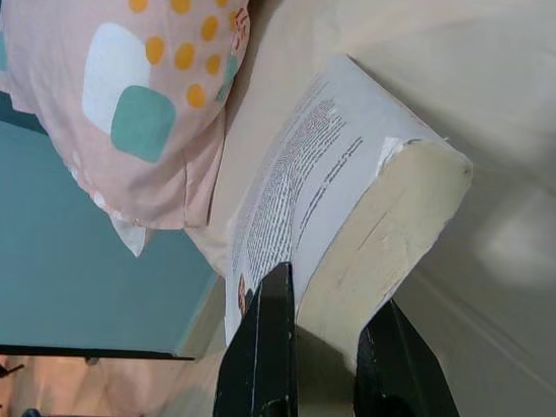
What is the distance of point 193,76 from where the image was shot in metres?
0.298

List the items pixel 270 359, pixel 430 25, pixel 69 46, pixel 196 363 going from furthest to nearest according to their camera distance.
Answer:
pixel 196 363, pixel 69 46, pixel 430 25, pixel 270 359

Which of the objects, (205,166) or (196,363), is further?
(196,363)

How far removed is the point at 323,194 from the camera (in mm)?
86

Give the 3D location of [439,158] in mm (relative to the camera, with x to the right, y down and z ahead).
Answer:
(25, -8, 65)

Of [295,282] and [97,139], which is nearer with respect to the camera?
[295,282]

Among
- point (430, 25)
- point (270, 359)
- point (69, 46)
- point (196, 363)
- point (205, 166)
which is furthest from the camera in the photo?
point (196, 363)

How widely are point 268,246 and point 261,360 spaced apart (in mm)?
65

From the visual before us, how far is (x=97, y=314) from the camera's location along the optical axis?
861mm

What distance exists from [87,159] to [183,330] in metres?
0.778

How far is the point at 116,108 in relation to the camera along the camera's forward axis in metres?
0.282

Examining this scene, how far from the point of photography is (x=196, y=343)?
102.7 cm

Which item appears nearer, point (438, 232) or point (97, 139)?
point (438, 232)

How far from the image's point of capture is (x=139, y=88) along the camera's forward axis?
280mm

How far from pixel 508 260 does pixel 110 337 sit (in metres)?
0.925

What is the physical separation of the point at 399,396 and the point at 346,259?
23 mm

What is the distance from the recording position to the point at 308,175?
0.111m

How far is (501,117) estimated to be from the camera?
0.458 feet

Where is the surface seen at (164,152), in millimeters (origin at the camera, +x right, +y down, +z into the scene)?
(-85, -42, 311)

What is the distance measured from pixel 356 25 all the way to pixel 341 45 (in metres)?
0.013

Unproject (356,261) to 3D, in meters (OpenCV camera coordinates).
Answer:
(0.013, 0.009, 0.071)

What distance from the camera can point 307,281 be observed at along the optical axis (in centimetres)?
7.4

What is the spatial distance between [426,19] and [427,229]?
14.8cm
